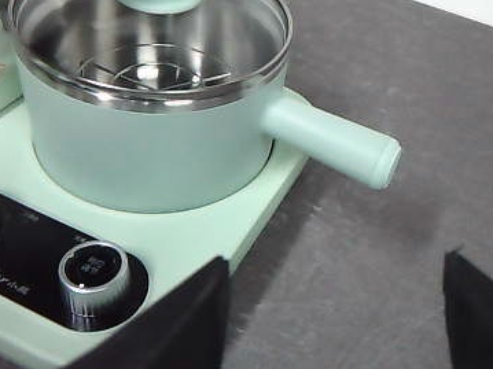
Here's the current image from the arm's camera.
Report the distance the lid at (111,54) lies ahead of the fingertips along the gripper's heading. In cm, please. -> 28.4
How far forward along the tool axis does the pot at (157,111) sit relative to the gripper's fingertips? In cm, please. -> 19.6
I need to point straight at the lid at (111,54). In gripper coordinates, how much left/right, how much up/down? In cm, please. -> left by 14.3, down by 2.8
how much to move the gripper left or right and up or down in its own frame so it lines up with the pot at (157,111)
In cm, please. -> left by 9.2, down by 3.6
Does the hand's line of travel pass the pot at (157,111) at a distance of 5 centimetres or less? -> No
